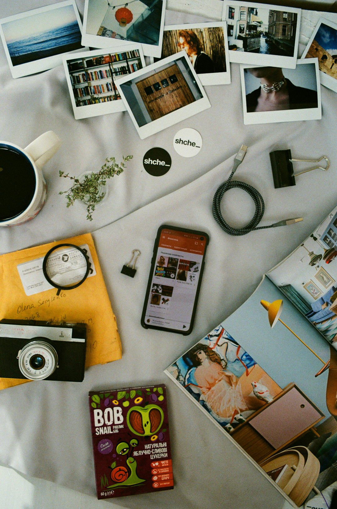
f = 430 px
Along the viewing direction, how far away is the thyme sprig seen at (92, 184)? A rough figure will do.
54 centimetres

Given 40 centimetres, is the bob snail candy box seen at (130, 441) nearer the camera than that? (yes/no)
no

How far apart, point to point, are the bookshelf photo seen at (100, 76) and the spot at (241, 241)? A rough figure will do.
30 centimetres

